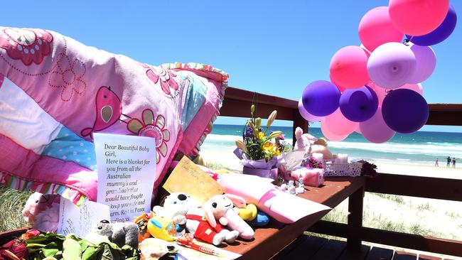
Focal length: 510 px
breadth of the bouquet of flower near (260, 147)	23 cm
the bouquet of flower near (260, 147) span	33 cm
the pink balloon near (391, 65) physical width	24 cm
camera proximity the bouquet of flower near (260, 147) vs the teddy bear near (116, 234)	the teddy bear
